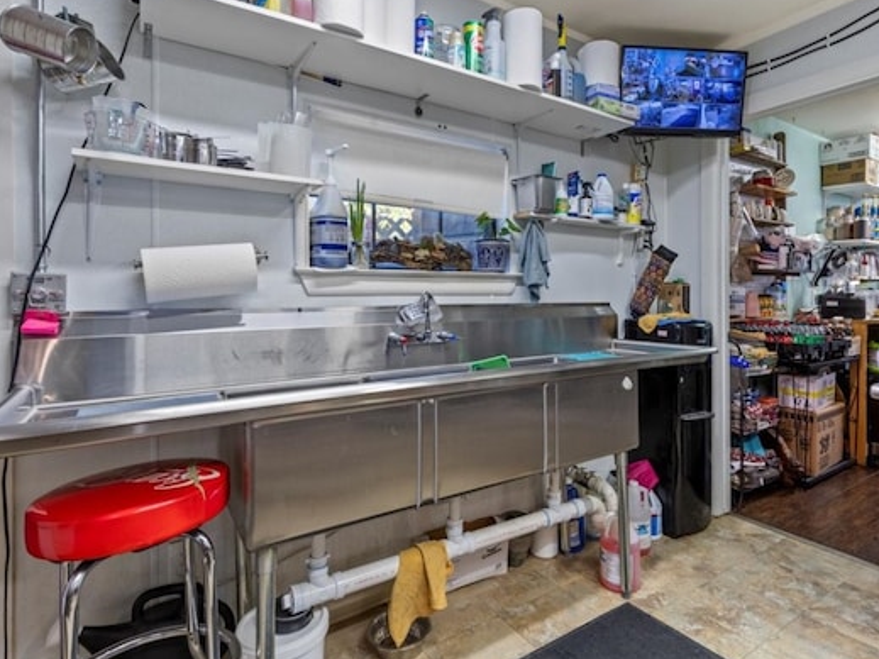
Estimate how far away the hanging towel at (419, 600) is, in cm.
175.7
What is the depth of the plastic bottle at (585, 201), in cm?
258.8
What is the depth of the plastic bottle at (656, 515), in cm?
262.5
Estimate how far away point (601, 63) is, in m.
2.523
